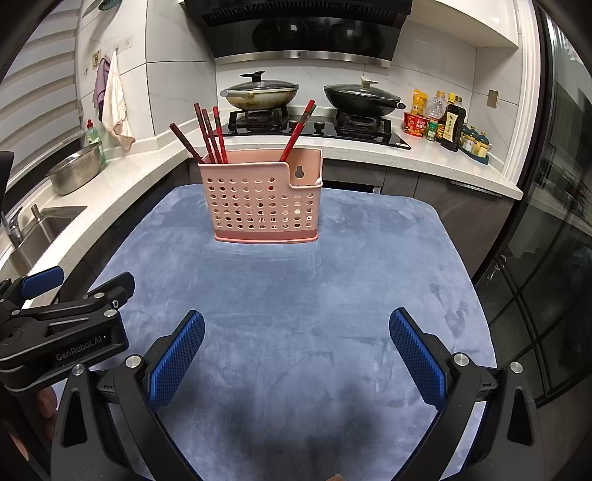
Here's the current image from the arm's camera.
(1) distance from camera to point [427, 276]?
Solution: 33.9 cm
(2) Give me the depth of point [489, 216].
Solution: 69.8 cm
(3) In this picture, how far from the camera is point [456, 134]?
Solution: 75.0 cm
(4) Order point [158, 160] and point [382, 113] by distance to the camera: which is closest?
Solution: point [158, 160]
